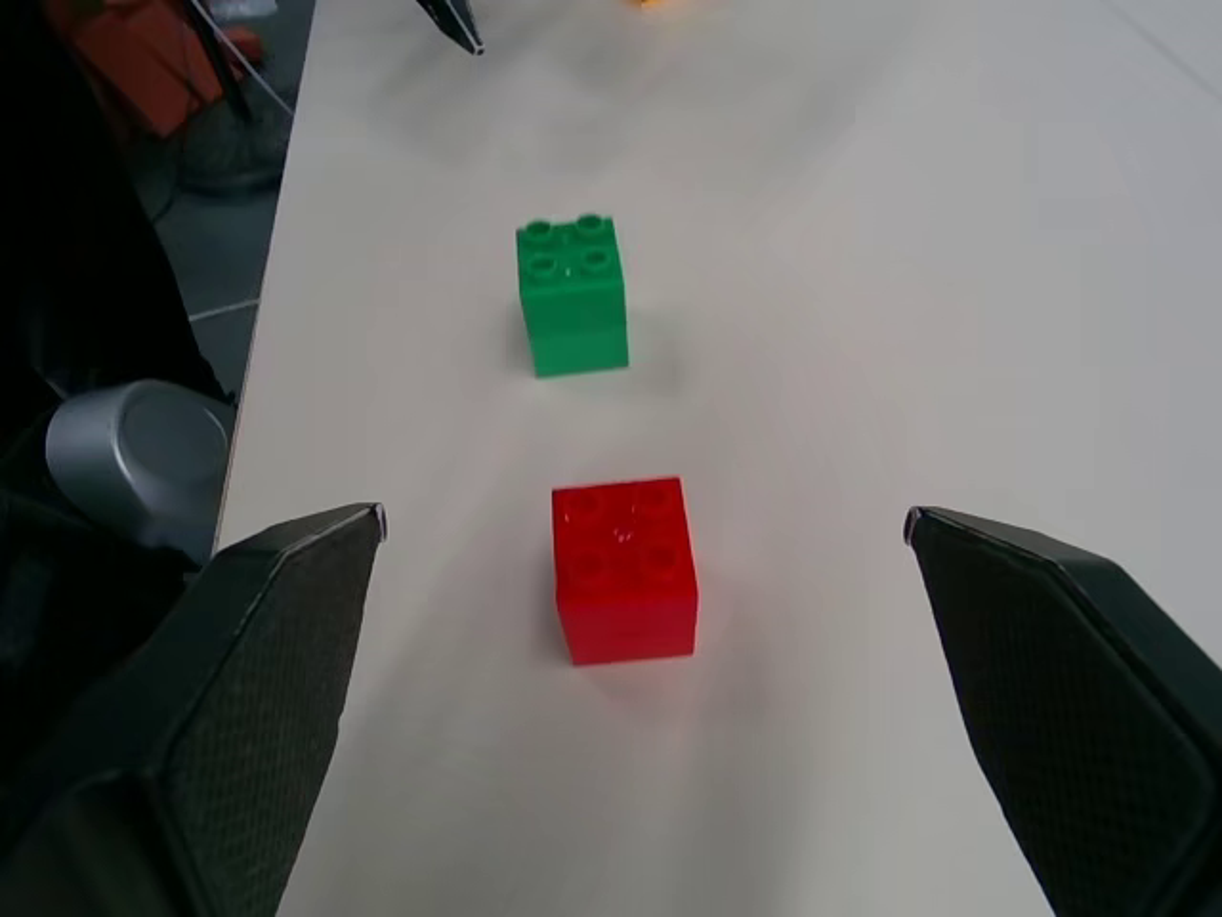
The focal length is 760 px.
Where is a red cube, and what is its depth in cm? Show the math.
Location: (625, 568)
Opposite edges: (556, 578), (695, 565)
Span in pixels = √((695 - 556)² + (578 - 565)²) = 140 px
Real span ≈ 2.8 cm
Distance from the camera = focal length · real span / span in pixels = 760 · 2.8 / 140 = 15.2 cm
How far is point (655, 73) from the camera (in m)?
0.336
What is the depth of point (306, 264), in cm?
27.3
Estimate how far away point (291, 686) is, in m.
0.071
